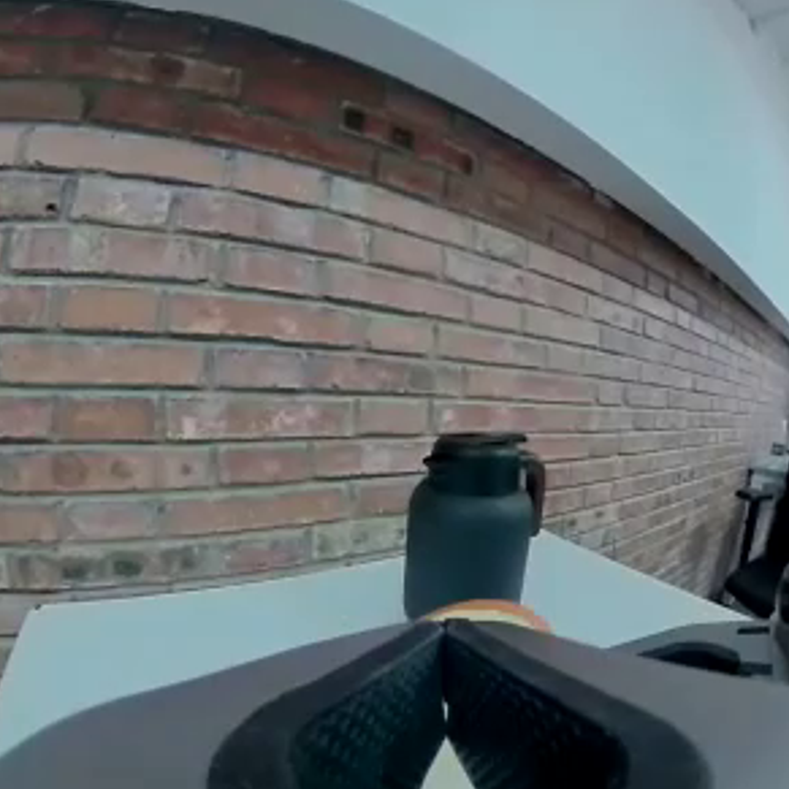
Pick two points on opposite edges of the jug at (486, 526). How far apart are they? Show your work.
Actual size ≈ 14.1 cm
Opposite edges: (408, 526), (540, 526)
Apparent size = 540 - 408 = 132 px
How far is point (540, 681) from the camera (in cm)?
7.5
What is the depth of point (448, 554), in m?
0.395
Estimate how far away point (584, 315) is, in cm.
78.3
